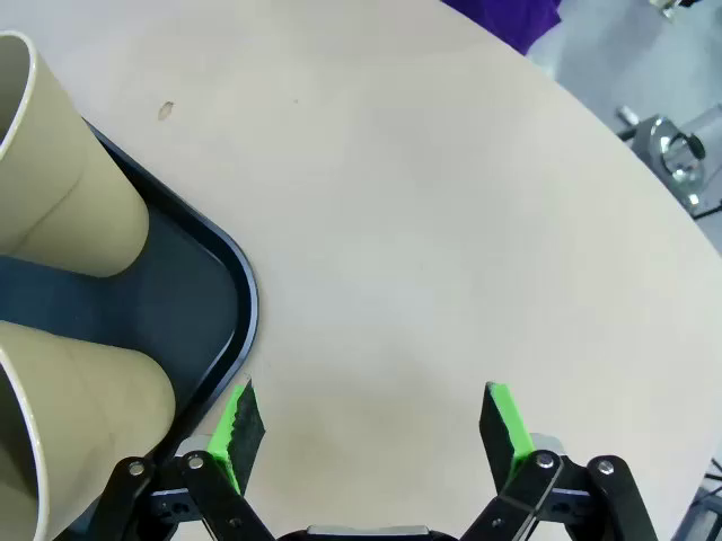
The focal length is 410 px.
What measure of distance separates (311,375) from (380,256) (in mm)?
86

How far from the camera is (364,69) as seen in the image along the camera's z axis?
0.278 m

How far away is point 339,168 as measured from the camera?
0.264 meters

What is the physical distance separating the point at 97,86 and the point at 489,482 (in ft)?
1.378

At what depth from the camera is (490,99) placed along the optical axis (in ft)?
0.948

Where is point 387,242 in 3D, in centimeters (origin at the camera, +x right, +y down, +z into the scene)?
(1.6, -2.6, 26.1)

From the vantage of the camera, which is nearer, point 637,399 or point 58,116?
point 58,116

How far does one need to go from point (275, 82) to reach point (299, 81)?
0.057ft

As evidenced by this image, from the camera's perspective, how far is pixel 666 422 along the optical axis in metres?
0.271

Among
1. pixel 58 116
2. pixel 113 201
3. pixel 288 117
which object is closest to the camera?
pixel 58 116

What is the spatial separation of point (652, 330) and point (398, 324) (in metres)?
0.224

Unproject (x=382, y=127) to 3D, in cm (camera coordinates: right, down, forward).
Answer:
(1.4, -10.9, 27.2)

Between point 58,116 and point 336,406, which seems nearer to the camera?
point 58,116

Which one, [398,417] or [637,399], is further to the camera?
[637,399]

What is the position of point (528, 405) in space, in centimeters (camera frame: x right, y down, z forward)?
(11.5, 8.5, 25.7)

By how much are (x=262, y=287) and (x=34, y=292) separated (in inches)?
6.77

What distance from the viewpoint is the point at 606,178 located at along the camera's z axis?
0.295 metres

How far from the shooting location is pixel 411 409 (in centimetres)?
24.7

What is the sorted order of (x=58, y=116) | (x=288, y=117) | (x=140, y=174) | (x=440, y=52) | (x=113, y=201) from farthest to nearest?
(x=440, y=52) > (x=288, y=117) > (x=140, y=174) > (x=113, y=201) > (x=58, y=116)

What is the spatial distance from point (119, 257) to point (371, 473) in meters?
0.203

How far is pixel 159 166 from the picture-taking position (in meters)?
0.248

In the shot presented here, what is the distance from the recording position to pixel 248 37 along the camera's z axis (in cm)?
27.1

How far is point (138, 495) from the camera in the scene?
78mm
